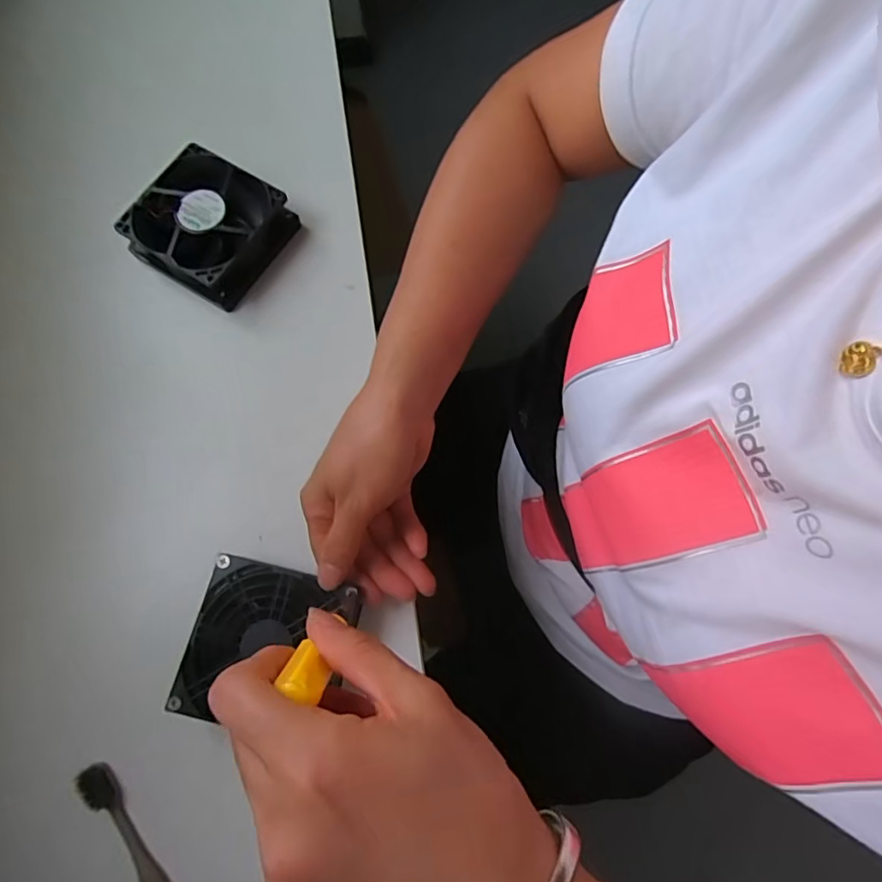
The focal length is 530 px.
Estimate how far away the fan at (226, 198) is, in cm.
40.1
